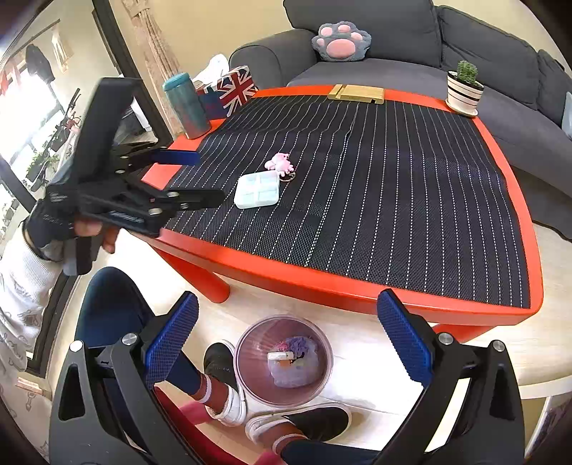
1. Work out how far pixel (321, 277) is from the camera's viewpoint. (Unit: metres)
0.207 m.
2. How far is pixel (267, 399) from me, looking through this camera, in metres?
0.359 m.
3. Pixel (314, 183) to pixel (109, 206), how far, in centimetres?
23.4 cm.
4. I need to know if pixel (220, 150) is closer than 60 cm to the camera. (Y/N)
Y.
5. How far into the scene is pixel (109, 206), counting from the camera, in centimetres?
11.8 cm.
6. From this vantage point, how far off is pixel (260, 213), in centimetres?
26.8 cm.
